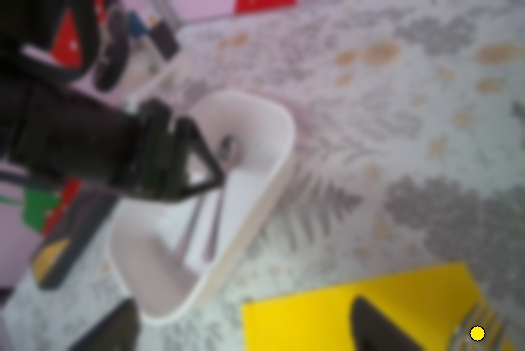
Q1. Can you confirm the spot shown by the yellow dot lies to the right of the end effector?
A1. Yes.

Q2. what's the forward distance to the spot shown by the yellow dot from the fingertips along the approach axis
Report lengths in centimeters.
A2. 3 cm.

